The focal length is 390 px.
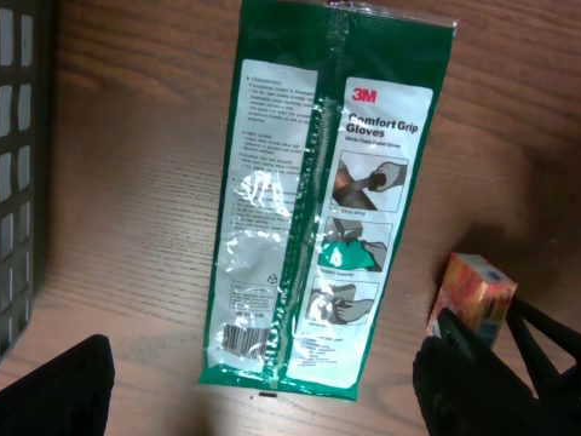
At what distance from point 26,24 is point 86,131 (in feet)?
0.270

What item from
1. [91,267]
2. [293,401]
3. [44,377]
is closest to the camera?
[44,377]

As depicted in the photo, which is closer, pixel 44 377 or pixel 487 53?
pixel 44 377

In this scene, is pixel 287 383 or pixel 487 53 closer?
pixel 487 53

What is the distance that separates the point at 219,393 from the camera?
35.2 centimetres

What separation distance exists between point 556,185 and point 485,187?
51mm

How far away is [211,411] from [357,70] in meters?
0.315

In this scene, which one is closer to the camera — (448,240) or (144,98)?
(144,98)

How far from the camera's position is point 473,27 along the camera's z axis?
0.864 feet

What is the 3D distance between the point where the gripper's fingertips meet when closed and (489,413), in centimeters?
4.9

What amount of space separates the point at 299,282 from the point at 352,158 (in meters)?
0.101

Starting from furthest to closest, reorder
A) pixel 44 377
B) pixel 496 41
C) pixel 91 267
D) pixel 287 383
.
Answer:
pixel 287 383 → pixel 91 267 → pixel 496 41 → pixel 44 377

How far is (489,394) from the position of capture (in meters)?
0.069

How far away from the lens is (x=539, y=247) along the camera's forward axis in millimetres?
316

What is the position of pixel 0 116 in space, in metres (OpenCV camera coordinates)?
(-0.150, -0.052, 0.191)

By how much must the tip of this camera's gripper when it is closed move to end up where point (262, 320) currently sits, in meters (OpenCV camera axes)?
(-0.015, 0.047, 0.216)

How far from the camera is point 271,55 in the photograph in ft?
0.842

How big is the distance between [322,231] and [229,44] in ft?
0.472

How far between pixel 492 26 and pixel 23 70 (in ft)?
0.946

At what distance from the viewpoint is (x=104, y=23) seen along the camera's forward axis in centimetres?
25.1

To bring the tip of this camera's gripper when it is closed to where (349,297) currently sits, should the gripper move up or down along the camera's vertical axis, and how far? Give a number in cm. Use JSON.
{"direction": "down", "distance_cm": 2.7}

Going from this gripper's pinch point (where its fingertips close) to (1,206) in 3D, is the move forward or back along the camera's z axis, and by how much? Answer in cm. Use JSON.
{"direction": "forward", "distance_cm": 11.2}

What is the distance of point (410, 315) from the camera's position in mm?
332

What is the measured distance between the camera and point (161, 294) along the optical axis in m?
0.318

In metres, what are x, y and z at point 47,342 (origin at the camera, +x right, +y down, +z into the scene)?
(-0.214, 0.109, 0.328)

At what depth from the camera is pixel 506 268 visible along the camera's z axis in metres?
0.321

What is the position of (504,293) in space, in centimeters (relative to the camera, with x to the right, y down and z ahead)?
(14.0, 5.0, 26.8)
